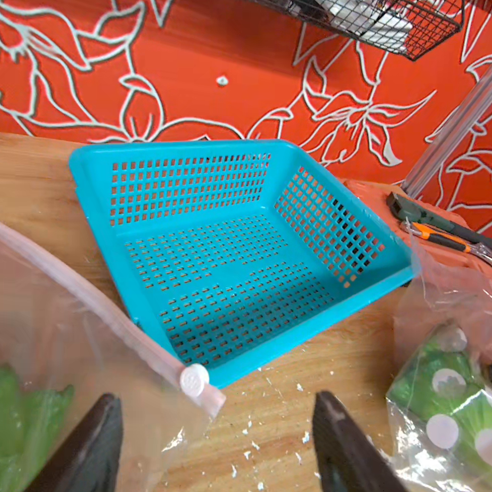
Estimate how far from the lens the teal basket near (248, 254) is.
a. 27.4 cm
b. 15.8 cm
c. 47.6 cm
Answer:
c
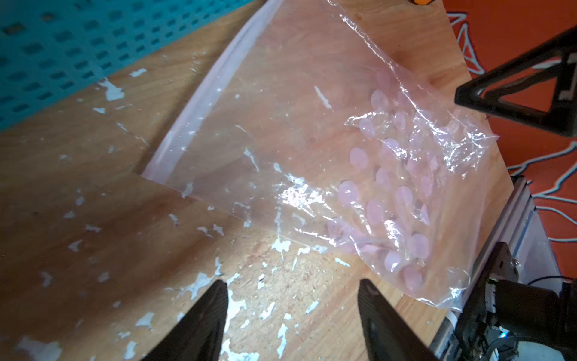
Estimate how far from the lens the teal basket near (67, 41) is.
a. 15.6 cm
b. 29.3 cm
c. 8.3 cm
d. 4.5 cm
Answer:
c
